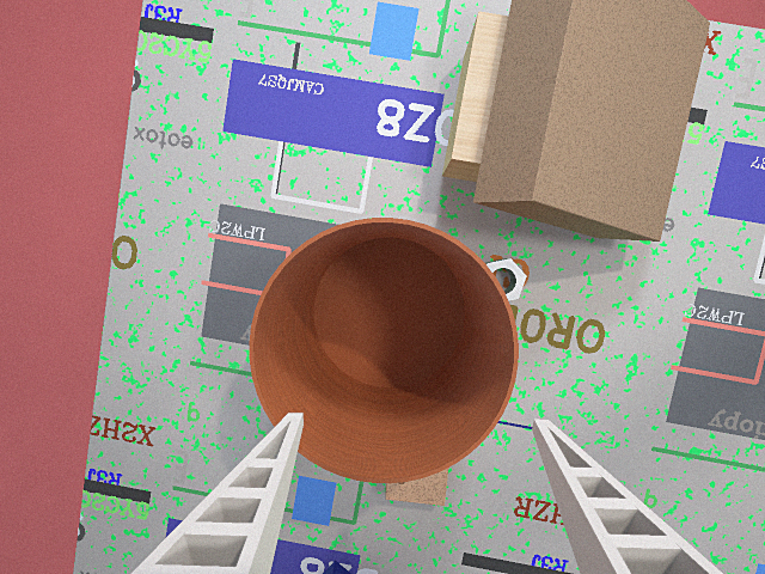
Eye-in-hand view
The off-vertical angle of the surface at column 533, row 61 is 32 degrees.
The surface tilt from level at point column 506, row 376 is 89 degrees.
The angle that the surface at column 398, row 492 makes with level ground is 0 degrees.
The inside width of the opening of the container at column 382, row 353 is 5.0 inches.
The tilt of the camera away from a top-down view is 5 degrees.
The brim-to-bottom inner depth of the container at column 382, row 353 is 5.5 inches.
